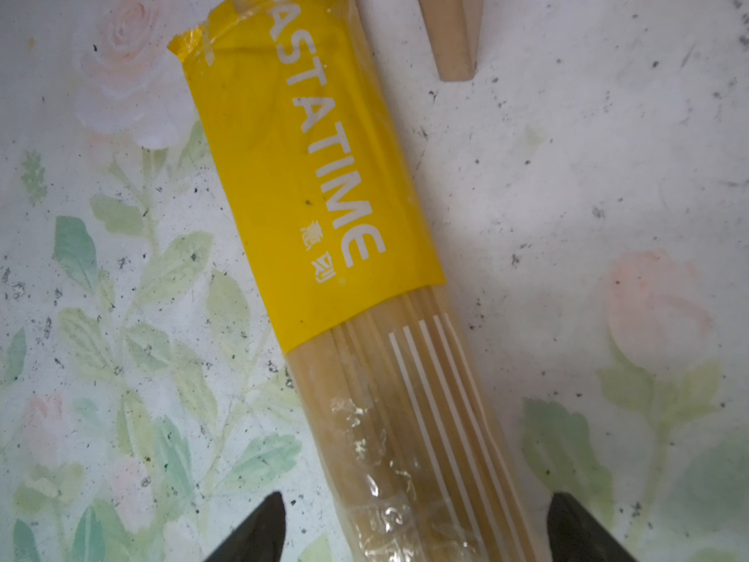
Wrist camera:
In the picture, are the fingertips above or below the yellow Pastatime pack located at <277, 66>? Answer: In the picture, the fingertips are below the yellow Pastatime pack located at <277, 66>.
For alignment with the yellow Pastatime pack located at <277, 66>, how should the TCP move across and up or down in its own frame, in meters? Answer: Aligning the claw with the yellow Pastatime pack located at <277, 66> in the end effector's frame takes 0.055 meters left and 0.112 meters up.
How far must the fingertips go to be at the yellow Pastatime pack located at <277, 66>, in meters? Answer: About 0.163 meters from the yellow Pastatime pack located at <277, 66>.
